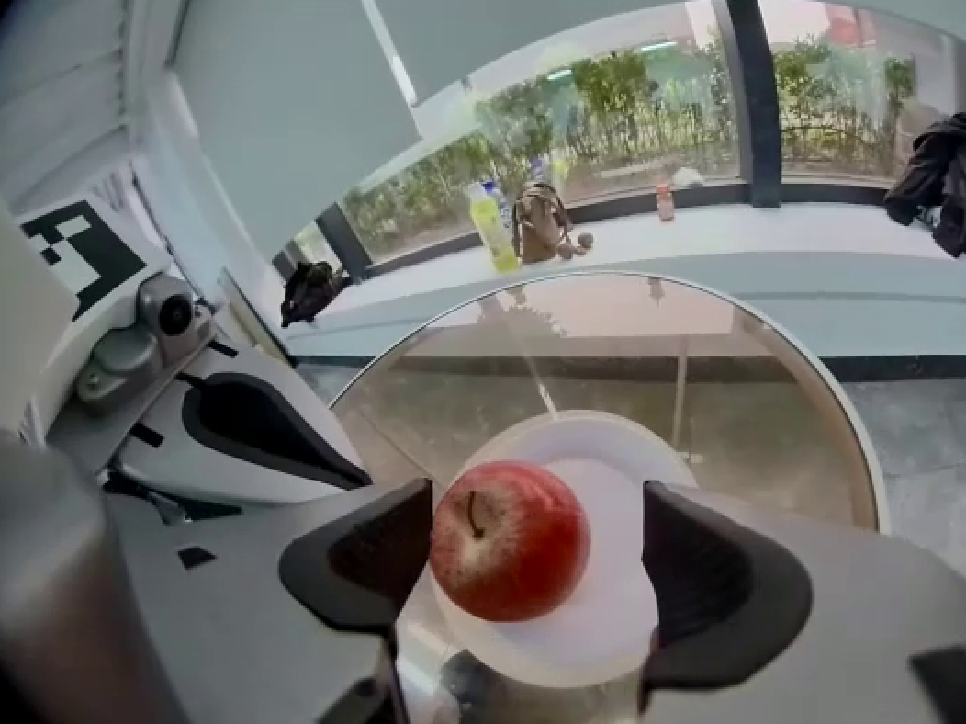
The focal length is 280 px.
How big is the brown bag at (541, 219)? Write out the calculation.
Real size ~ 19.9 cm
Edge pixels: (541, 182), (541, 260)
Size in the image = 260 - 182 = 78 px
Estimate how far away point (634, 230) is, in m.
0.677
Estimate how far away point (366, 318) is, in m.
1.130
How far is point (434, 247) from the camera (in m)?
1.120
